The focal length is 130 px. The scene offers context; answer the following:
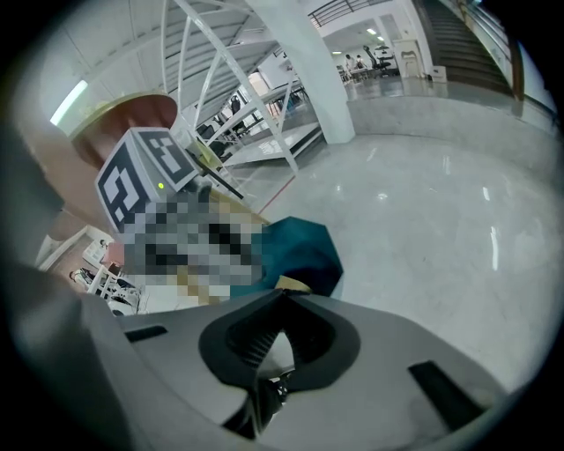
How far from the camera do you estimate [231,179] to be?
6.130 feet

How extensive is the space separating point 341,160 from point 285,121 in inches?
40.76

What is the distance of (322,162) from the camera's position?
0.944 metres

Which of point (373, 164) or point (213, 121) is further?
point (213, 121)

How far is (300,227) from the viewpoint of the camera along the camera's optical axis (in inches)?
12.48

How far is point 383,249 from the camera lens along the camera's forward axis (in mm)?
397

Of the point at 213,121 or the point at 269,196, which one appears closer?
the point at 269,196

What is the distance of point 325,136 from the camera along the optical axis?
3.523 feet

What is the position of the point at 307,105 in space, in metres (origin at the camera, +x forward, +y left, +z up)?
(1.086, -0.257, 1.182)

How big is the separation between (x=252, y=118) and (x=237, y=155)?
5.160m

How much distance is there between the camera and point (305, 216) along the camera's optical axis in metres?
0.690

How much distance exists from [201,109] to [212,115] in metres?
0.873

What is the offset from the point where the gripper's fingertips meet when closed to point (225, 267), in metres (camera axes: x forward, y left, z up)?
(0.020, 0.052, 0.005)

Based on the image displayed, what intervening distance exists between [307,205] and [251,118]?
697.9cm

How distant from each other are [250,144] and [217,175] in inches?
57.00

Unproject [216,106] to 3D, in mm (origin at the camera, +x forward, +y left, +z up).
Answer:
(1474, 985, 1707)

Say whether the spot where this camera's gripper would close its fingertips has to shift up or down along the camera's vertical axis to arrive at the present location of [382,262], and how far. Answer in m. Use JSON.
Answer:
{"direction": "down", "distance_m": 0.086}

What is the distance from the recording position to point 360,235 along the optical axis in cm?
47.5

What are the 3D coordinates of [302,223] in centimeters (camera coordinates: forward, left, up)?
(29.5, -4.5, -0.5)

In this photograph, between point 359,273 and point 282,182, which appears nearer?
point 359,273

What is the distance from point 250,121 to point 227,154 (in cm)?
378.1

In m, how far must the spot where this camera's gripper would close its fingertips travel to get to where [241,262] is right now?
0.052

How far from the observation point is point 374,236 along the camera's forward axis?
1.450 ft

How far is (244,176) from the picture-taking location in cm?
164.8

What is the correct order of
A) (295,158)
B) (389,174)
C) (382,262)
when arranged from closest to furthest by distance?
(382,262)
(389,174)
(295,158)

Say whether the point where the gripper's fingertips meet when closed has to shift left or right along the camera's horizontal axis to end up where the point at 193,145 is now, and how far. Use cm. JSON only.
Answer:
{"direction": "left", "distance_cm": 67.9}

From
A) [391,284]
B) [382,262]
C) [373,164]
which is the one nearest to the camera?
[391,284]
